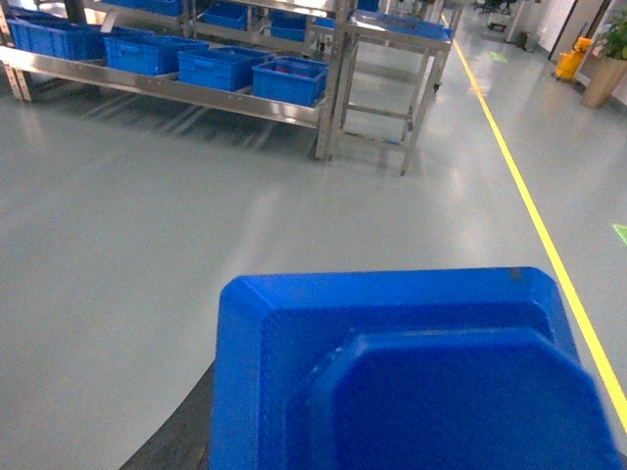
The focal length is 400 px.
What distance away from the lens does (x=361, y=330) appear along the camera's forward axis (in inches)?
2.66

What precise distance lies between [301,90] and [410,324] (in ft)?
7.254

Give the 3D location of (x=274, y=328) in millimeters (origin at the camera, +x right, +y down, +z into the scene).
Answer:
(-8, 14, 65)

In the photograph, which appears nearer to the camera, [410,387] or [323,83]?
[410,387]

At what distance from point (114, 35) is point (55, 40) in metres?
0.329

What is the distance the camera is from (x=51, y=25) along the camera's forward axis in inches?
89.36

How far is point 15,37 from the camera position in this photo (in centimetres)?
219.6

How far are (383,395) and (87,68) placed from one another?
271.0 cm

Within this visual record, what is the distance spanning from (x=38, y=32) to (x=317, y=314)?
2.839 meters

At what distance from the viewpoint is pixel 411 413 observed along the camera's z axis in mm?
53

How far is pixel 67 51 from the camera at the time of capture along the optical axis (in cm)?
216.9

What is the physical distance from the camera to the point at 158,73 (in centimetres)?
224.0

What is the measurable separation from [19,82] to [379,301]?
3.175 m

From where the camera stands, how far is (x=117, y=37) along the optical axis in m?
2.252

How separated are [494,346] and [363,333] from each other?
2.1 centimetres

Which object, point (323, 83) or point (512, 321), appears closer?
point (512, 321)

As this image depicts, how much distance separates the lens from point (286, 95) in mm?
2134

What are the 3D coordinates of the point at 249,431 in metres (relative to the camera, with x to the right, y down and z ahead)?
(-0.012, 0.030, 0.063)

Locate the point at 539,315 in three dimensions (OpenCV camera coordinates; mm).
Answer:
(39, 13, 70)

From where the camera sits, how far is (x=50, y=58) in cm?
219.4

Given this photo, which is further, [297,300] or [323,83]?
[323,83]
